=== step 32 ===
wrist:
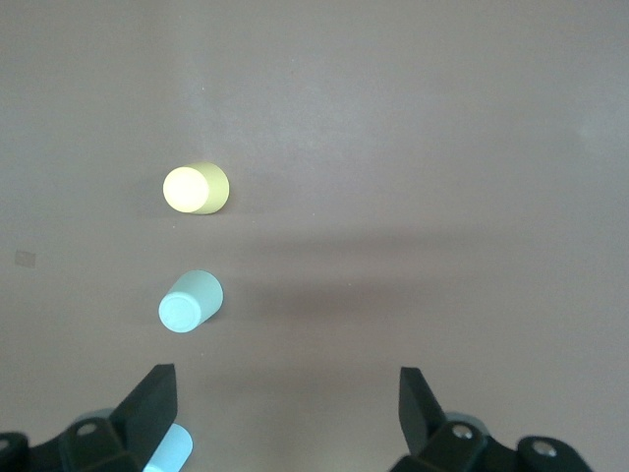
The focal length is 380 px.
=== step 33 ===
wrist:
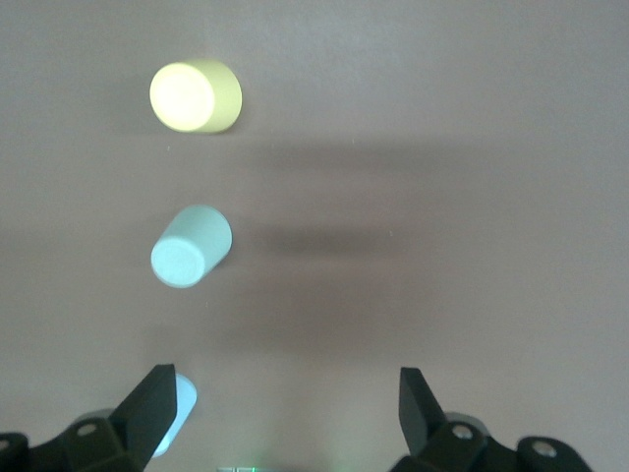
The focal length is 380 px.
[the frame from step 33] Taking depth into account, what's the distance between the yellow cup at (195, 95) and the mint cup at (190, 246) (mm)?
143 mm.

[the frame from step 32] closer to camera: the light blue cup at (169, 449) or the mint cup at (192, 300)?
The mint cup.

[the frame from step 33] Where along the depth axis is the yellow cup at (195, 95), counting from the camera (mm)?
331 mm.

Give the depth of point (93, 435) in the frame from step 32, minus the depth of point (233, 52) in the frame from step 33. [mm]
-289 mm.

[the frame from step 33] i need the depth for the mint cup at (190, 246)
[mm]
379 mm.

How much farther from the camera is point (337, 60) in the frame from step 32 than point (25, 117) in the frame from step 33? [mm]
105 mm.

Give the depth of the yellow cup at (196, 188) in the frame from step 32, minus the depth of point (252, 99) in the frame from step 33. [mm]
66 mm.

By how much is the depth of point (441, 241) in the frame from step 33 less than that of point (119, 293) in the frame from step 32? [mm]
119 mm.

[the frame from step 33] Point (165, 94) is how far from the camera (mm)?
331 mm.

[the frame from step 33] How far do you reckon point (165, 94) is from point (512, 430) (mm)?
645 mm.

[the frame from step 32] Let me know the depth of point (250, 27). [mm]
519 mm.

